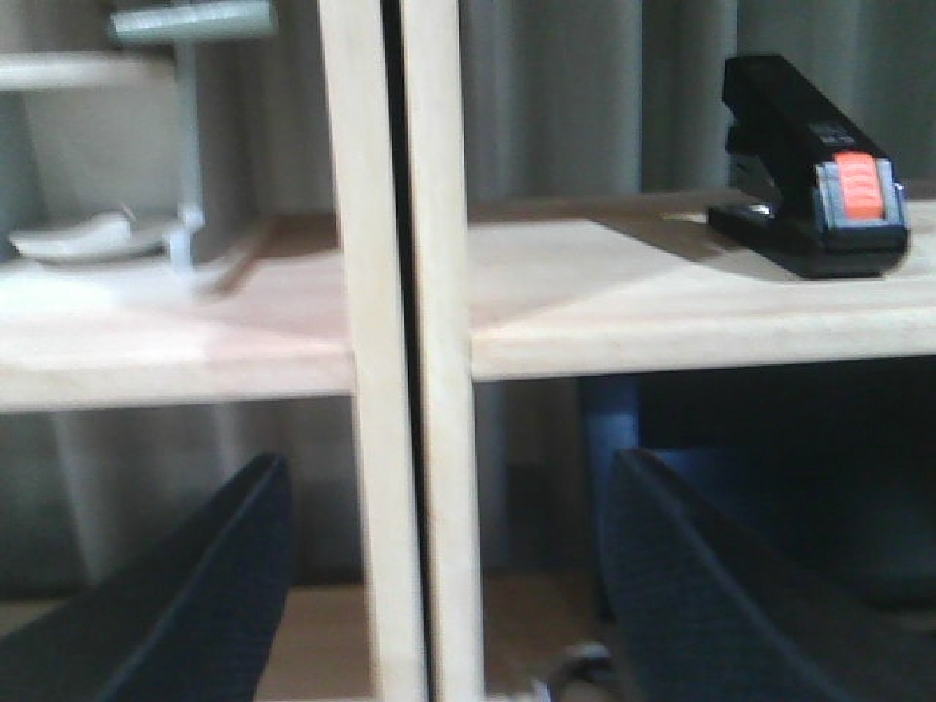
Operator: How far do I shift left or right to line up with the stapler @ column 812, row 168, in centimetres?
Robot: right 16.1 centimetres
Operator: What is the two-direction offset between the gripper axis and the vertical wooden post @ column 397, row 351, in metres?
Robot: left 0.017 metres, down 0.032 metres
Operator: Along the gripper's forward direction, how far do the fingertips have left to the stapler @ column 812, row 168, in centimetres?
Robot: 21.2 centimetres
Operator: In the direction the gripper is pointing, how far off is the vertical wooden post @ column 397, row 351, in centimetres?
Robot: 13.0 centimetres
